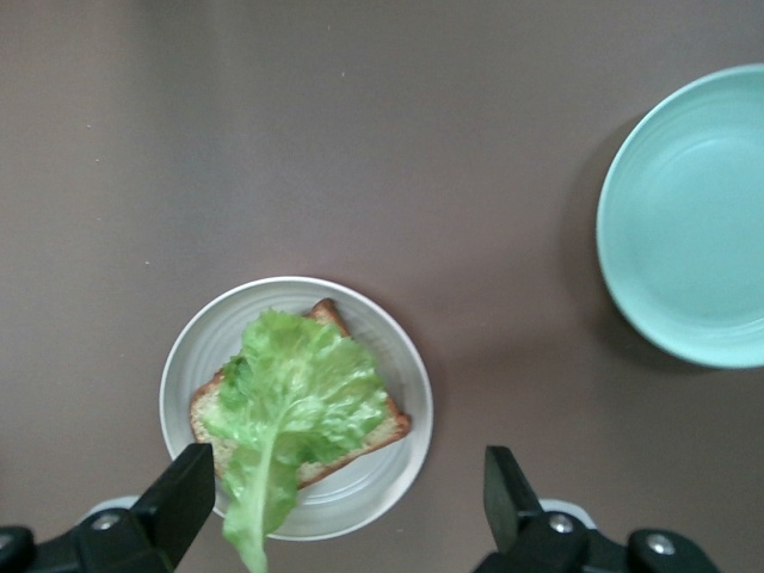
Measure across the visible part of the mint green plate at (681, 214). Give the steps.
Actual span ≈ 17.9 cm
Edge pixels: (680, 88), (680, 357)
Span in pixels = 357 - 88 = 269 px
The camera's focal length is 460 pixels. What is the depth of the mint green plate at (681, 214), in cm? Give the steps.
Depth = focal length · actual span / span in pixels = 460 · 17.9 / 269 = 30.6 cm
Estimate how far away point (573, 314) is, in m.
0.34
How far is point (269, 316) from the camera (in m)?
0.31
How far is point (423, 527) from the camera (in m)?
0.37
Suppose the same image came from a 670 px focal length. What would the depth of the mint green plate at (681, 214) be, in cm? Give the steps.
Depth = focal length · actual span / span in pixels = 670 · 17.9 / 269 = 44.6 cm
